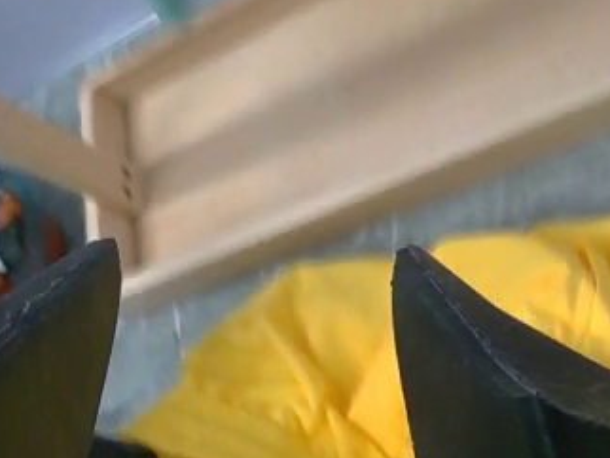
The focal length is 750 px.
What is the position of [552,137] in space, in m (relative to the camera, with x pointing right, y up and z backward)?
(0.164, 0.062, -0.497)

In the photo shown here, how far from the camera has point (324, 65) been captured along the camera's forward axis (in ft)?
2.074

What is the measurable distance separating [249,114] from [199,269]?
153 mm

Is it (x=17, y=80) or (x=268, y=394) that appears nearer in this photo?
(x=268, y=394)

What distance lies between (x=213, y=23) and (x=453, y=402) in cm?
60.9

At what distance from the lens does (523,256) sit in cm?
46.2

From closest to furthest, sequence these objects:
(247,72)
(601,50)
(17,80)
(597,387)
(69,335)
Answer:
(597,387)
(69,335)
(601,50)
(247,72)
(17,80)

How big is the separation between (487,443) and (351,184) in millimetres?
455

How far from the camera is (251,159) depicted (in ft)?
2.120

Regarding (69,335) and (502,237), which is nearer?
(69,335)

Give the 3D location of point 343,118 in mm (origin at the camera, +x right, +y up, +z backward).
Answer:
(31, 92, -609)

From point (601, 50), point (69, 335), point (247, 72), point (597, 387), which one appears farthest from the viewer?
point (247, 72)

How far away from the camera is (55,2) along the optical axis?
0.754 metres

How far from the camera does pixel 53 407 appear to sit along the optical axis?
109mm

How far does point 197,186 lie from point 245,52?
5.24 inches

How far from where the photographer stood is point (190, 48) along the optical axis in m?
0.683

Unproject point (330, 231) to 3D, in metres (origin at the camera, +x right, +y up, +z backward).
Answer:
(0.019, -0.001, -0.572)

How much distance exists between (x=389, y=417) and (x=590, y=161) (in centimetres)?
21.7

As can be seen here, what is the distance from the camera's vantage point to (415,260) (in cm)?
13.4

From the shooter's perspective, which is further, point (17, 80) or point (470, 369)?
point (17, 80)

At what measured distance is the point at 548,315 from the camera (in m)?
0.424

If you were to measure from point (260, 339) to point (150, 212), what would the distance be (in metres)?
0.224

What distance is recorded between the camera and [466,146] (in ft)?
1.631
